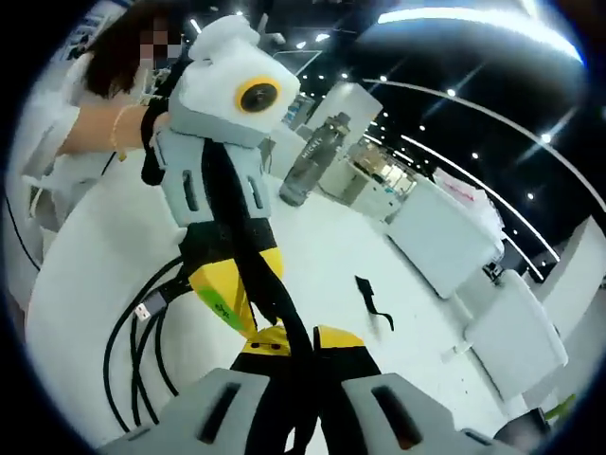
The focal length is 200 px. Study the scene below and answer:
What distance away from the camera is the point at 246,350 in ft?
0.233

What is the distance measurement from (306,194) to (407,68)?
3.798 m

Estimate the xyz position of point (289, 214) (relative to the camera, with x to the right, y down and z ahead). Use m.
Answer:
(-0.050, -0.028, 0.435)

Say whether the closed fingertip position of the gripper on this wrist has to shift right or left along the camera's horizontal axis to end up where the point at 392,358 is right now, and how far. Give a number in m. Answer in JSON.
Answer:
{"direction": "right", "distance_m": 0.106}

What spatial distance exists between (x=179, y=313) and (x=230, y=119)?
166mm

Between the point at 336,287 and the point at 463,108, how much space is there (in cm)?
396.3

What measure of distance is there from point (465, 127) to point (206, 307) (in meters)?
4.514

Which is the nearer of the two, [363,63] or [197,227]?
[197,227]

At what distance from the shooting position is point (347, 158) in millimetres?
3978

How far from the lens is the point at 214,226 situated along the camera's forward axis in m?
0.092

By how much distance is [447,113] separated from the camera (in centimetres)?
282.5

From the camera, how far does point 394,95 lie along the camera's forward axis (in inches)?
145.73

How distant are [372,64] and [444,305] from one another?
176.43 inches

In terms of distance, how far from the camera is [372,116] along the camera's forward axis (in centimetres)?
451.2

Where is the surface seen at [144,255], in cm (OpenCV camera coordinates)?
(-18.1, 3.0, 15.8)

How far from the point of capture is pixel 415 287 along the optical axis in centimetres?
49.9

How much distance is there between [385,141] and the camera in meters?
5.022

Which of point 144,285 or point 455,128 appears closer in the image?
point 144,285

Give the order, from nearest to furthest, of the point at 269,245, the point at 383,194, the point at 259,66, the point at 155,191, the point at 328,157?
1. the point at 259,66
2. the point at 269,245
3. the point at 155,191
4. the point at 328,157
5. the point at 383,194

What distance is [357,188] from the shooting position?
3618 mm

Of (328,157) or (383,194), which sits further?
(383,194)

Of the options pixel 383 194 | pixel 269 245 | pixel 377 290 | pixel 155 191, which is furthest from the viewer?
pixel 383 194

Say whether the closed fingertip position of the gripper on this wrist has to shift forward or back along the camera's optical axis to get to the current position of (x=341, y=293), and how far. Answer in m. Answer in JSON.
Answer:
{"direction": "forward", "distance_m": 0.179}

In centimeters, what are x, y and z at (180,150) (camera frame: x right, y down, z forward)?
(-6.5, -3.8, 7.8)

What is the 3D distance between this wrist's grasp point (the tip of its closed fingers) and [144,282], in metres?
0.174

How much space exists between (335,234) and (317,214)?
0.080 m

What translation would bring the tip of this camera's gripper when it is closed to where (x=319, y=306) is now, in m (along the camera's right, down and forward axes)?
(-0.001, 0.052, 0.129)
